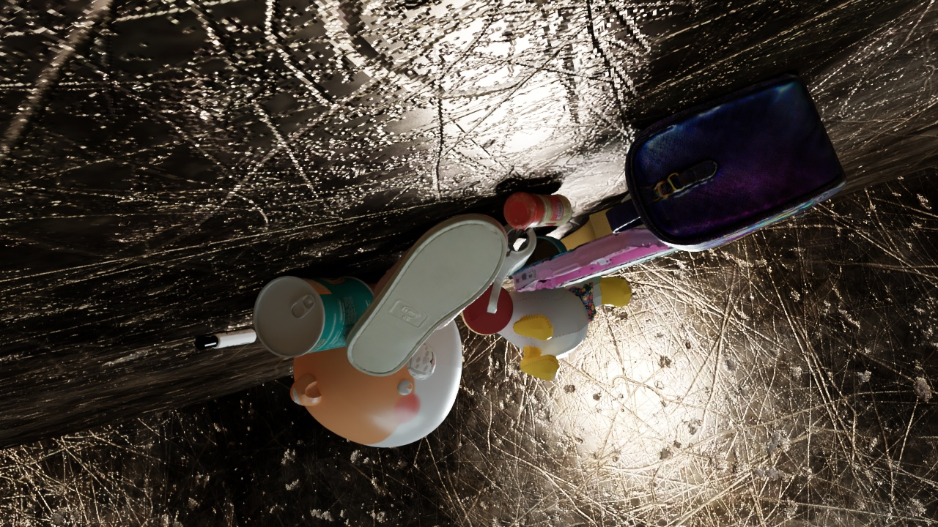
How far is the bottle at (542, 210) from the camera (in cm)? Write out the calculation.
Edge pixels: (503, 210), (572, 210)
Physical span ≈ 8.2 cm
Span in the image = 572 − 503 = 69 px
Focal length ≈ 670 px
Distance = focal length × physical span / span in the image = 670 × 8.2 / 69 = 79.6 cm
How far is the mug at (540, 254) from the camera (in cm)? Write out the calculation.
Edge pixels: (514, 273), (567, 249)
Physical span ≈ 10.0 cm
Span in the image = √((567 − 514)² + (273 − 249)²) = 58 px
Distance = focal length × physical span / span in the image = 670 × 10.0 / 58 = 115.5 cm
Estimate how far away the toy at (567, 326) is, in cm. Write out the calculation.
Edge pixels: (622, 277), (526, 373)
Physical span ≈ 24.3 cm
Span in the image = √((622 − 526)² + (373 − 277)²) = 136 px
Distance = focal length × physical span / span in the image = 670 × 24.3 / 136 = 119.7 cm
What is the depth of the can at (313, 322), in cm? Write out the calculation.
Edge pixels: (254, 304), (371, 303)
Physical span ≈ 15.3 cm
Span in the image = √((371 − 254)² + (304 − 303)²) = 117 px
Distance = focal length × physical span / span in the image = 670 × 15.3 / 117 = 87.6 cm
